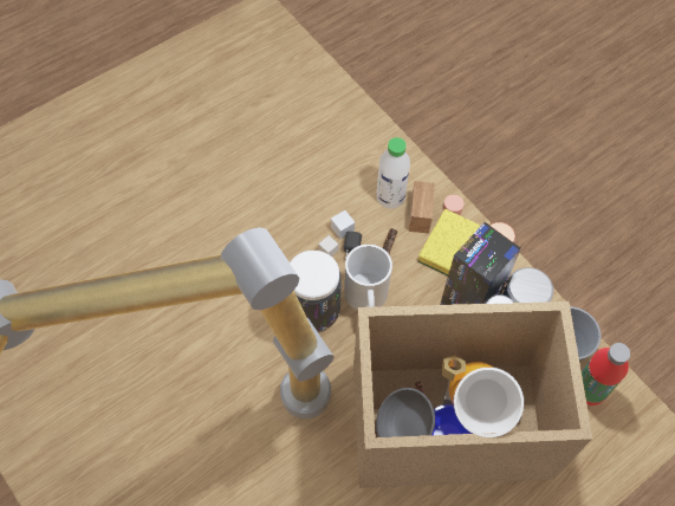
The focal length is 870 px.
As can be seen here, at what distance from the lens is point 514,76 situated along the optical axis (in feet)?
8.484

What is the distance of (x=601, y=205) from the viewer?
237.5 cm

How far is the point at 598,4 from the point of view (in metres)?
2.731

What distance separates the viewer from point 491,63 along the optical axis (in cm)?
260.8

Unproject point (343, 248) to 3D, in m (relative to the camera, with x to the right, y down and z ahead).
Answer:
(0.011, -0.007, 1.491)

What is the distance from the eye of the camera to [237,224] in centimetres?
152.3

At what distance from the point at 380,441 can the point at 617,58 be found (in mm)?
1905

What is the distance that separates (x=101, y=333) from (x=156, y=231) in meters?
0.204

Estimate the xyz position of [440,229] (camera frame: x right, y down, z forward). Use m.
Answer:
(0.178, -0.040, 1.492)

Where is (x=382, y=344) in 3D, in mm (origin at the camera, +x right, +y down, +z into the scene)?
(68, 137, 1296)

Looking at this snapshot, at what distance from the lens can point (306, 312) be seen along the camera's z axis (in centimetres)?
135.7

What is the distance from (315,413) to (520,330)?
0.340 m

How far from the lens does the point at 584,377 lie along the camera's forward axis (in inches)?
52.20

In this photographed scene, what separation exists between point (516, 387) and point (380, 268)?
384mm

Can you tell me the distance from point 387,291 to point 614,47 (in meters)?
1.608

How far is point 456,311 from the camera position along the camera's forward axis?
3.959ft

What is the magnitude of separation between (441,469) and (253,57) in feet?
2.924

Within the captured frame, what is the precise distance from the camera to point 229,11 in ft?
5.759
